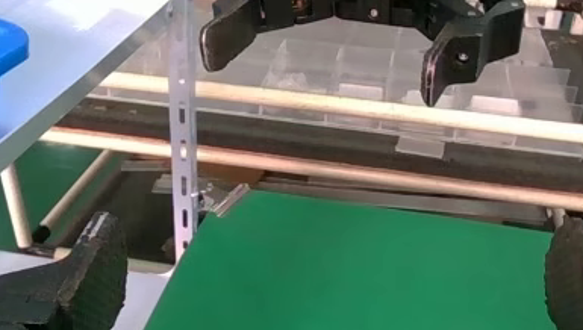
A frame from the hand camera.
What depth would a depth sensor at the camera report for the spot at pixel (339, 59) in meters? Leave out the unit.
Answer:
1.154
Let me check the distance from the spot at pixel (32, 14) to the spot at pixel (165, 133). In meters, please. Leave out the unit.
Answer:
0.472
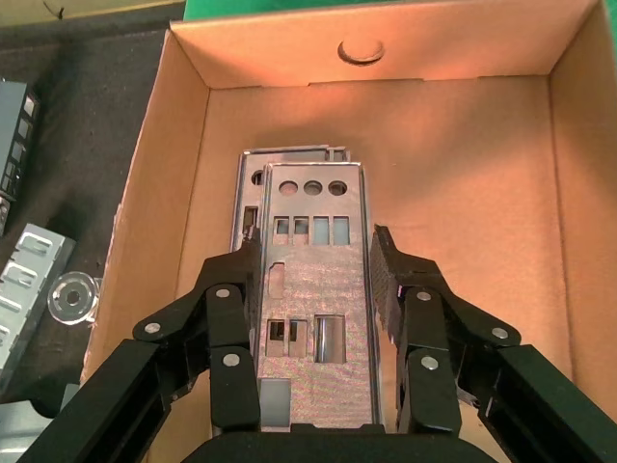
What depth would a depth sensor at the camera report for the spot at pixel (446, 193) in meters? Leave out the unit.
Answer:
0.198
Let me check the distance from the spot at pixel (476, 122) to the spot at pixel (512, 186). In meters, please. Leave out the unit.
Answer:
0.036
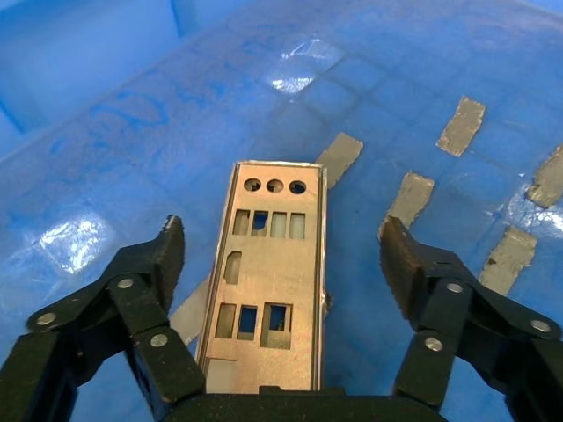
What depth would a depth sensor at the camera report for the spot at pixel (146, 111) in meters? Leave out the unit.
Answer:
0.239
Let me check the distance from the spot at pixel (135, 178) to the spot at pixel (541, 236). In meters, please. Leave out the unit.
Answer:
0.207
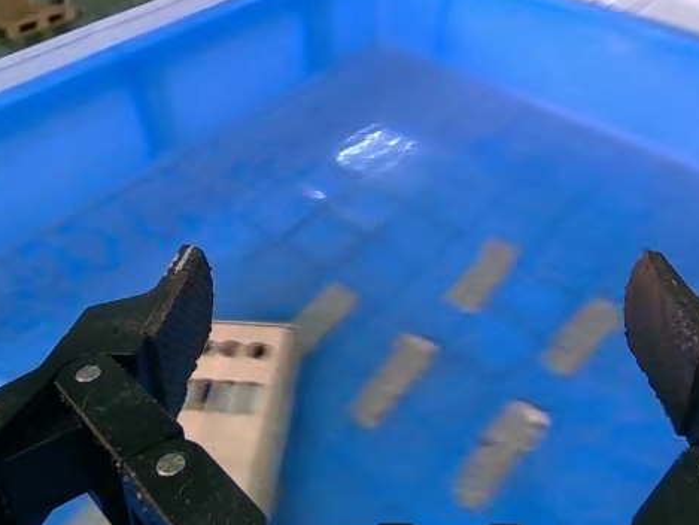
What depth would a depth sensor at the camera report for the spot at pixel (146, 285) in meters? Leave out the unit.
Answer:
0.310
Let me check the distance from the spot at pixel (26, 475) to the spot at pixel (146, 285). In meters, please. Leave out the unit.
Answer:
0.213
